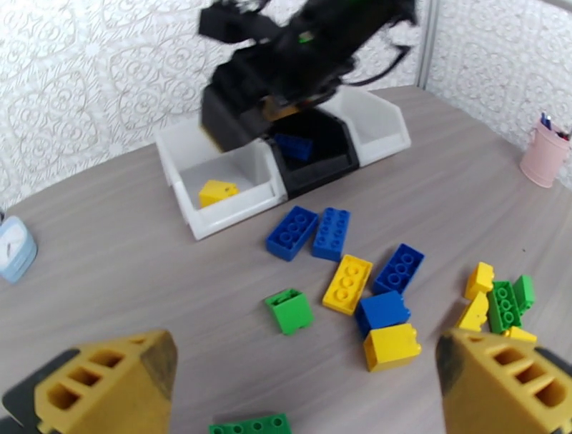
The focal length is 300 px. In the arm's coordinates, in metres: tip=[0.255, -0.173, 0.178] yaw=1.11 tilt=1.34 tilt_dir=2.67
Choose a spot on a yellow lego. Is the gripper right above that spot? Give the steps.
Yellow lego: pixel (344, 291)
Spot straight below the gripper: (293, 420)
Error right in the picture ≈ 0.050 m
Error up in the picture ≈ 0.128 m
Picture right, in the arm's axes = (cos(yaw), sin(yaw)) = (cos(1.11), sin(1.11)) = (0.445, 0.896)
Picture up, in the arm's axes = (-sin(yaw), cos(yaw)) = (-0.896, 0.445)
Move = error right × picture right + error up × picture up = 0.050 × (0.445, 0.896) + 0.128 × (-0.896, 0.445) = (-0.092, 0.102) m
Goal = tip + move = (0.255, -0.173) + (-0.092, 0.102) = (0.163, -0.071) m
Distance to move = √((-0.092)² + 0.102²) = 0.137 m
Lined up (within 0.02 m)? 0.137 ≥ 0.02, so no
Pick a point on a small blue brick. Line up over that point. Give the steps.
Small blue brick: pixel (297, 226)
Spot straight below the gripper: (293, 420)
Error right in the picture ≈ 0.003 m
Error up in the picture ≈ 0.207 m
Picture right, in the arm's axes = (cos(yaw), sin(yaw)) = (cos(1.11), sin(1.11)) = (0.445, 0.896)
Picture up, in the arm's axes = (-sin(yaw), cos(yaw)) = (-0.896, 0.445)
Move = error right × picture right + error up × picture up = 0.003 × (0.445, 0.896) + 0.207 × (-0.896, 0.445) = (-0.184, 0.095) m
Goal = tip + move = (0.255, -0.173) + (-0.184, 0.095) = (0.071, -0.078) m
Distance to move = √((-0.184)² + 0.095²) = 0.207 m
Lined up before the move (within 0.02 m)? 0.207 ≥ 0.02, so no
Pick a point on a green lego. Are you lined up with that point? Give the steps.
Green lego: pixel (290, 309)
Spot straight below the gripper: (293, 420)
Error right in the picture ≈ -0.003 m
Error up in the picture ≈ 0.099 m
Picture right, in the arm's axes = (cos(yaw), sin(yaw)) = (cos(1.11), sin(1.11)) = (0.445, 0.896)
Picture up, in the arm's axes = (-sin(yaw), cos(yaw)) = (-0.896, 0.445)
Move = error right × picture right + error up × picture up = -0.003 × (0.445, 0.896) + 0.099 × (-0.896, 0.445) = (-0.090, 0.041) m
Goal = tip + move = (0.255, -0.173) + (-0.090, 0.041) = (0.165, -0.132) m
Distance to move = √((-0.090)² + 0.041²) = 0.099 m
Lined up (within 0.02 m)? 0.099 ≥ 0.02, so no
